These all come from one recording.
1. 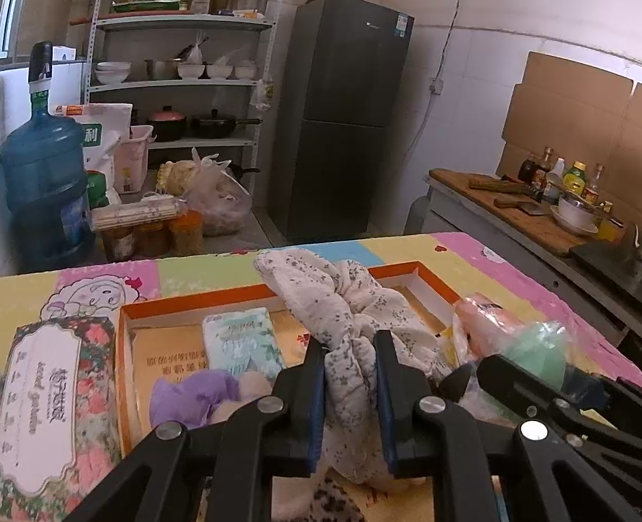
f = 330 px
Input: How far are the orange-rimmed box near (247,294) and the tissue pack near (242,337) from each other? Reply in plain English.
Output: Straight line: 5.8 cm.
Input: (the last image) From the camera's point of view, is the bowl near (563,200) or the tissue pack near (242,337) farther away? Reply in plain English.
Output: The bowl is more distant.
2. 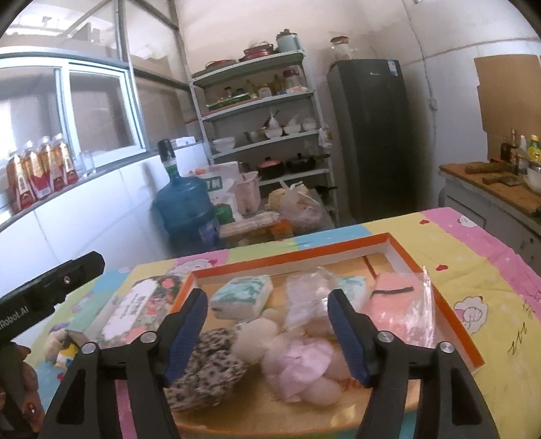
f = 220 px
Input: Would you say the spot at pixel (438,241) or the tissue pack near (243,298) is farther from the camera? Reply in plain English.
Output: The spot at pixel (438,241) is deeper.
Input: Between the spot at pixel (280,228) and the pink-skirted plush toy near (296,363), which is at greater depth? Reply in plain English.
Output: The spot at pixel (280,228), it's more distant.
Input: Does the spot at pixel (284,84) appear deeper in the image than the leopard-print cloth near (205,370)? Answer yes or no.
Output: Yes.
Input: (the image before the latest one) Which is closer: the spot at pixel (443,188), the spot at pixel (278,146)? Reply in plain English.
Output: Pretty sure it's the spot at pixel (443,188).
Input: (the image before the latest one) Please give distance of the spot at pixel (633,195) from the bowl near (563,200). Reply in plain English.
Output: Roughly 38.1 cm.
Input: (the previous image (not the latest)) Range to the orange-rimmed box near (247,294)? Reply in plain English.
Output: Its depth is about 27.5 cm.
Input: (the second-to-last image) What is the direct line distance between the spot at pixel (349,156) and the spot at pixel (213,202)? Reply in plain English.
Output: About 113.4 cm apart.
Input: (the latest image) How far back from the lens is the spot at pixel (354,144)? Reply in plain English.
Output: Close to 157.1 cm.
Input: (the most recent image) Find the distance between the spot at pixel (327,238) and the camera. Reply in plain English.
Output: 38.0 cm, roughly.
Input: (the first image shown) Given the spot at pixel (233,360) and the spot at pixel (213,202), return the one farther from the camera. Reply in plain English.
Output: Probably the spot at pixel (213,202).
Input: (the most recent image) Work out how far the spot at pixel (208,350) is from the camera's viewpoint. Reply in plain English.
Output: Roughly 16.5 cm.
